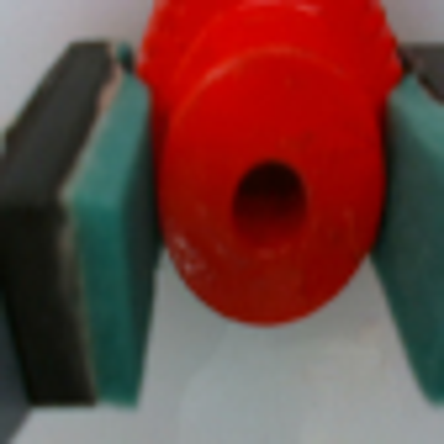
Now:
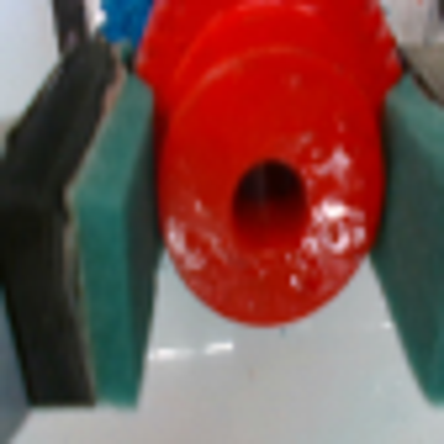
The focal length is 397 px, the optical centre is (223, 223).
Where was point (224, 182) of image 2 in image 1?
moved
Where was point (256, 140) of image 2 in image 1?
moved
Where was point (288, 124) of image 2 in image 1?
moved
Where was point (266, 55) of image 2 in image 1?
moved
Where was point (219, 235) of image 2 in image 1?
moved
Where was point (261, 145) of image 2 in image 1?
moved
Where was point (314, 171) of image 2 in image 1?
moved
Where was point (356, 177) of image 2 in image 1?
moved
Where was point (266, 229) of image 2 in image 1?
moved
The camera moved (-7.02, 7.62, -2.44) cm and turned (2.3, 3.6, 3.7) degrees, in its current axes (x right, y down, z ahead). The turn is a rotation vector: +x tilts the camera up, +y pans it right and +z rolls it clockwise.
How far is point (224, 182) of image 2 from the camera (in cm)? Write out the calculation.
Same point in image 1: it moved, so can't triangulate
Estimated depth ≈ 9.8 cm
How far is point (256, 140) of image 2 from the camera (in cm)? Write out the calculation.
Same point in image 1: it moved, so can't triangulate
Estimated depth ≈ 9.5 cm
